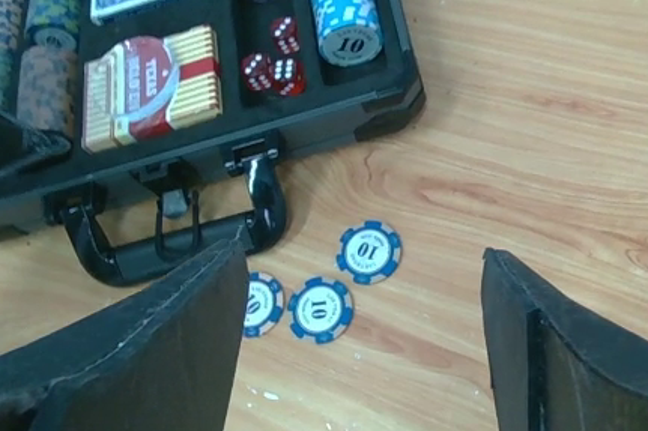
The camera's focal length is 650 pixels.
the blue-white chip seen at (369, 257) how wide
Best guess: 0.037 m.
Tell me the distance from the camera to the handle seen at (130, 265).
That's 0.399 m.
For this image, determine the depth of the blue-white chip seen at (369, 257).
It's 0.384 m away.
